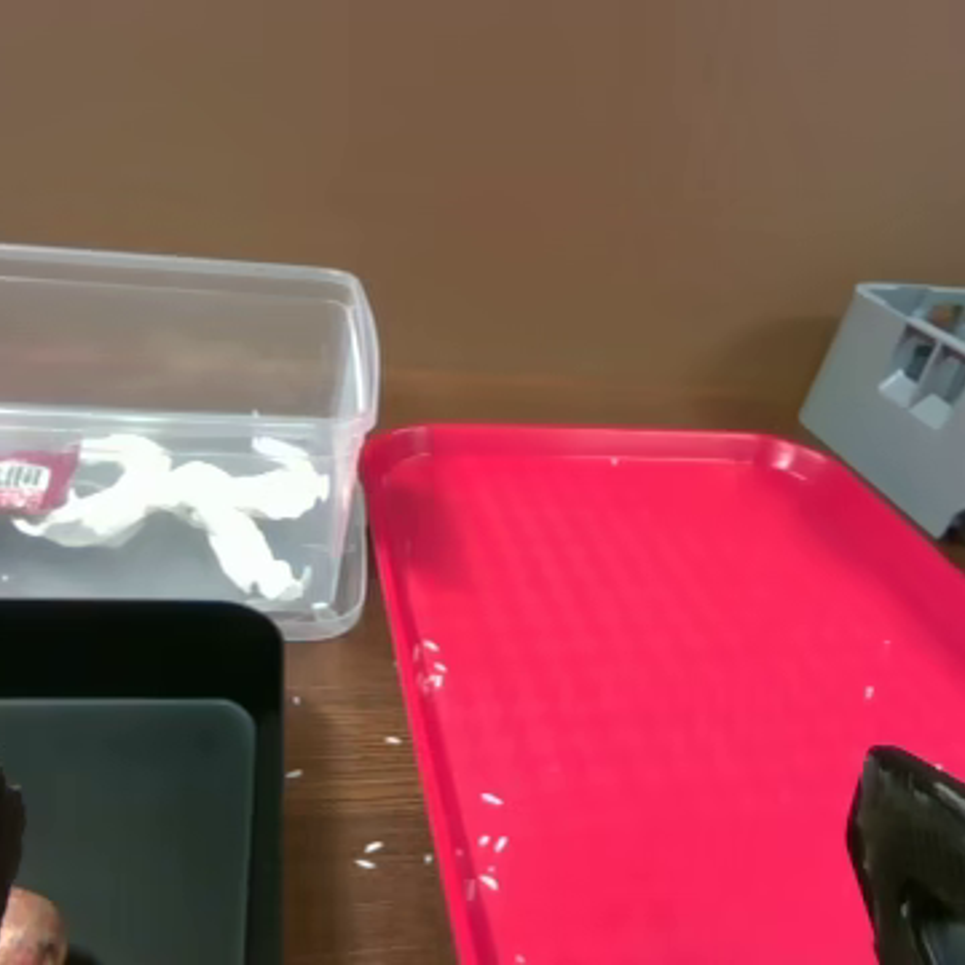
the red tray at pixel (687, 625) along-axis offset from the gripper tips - 26cm
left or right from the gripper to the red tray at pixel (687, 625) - right
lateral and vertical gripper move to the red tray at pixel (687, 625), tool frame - right 12cm / down 16cm
